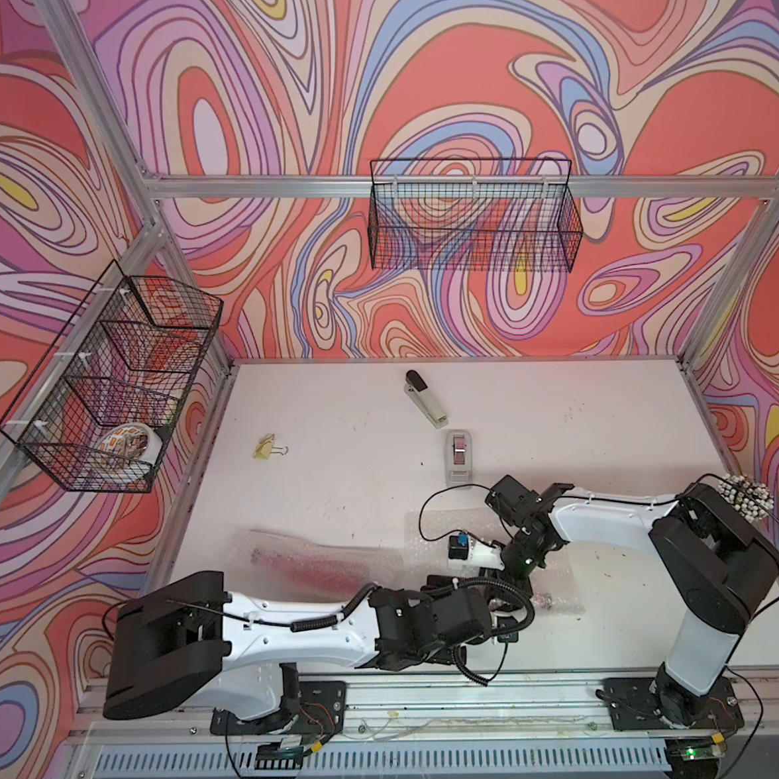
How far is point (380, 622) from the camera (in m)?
0.559
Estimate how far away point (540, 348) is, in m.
1.249
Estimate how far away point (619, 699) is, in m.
0.728
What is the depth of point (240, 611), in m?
0.459
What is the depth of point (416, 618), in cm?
61.7
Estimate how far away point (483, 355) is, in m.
1.261
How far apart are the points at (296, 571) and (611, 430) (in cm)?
72.4
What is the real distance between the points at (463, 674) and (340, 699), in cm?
23.3
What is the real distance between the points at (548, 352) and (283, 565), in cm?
80.7
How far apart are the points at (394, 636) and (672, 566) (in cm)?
31.4
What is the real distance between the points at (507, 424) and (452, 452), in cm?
17.3
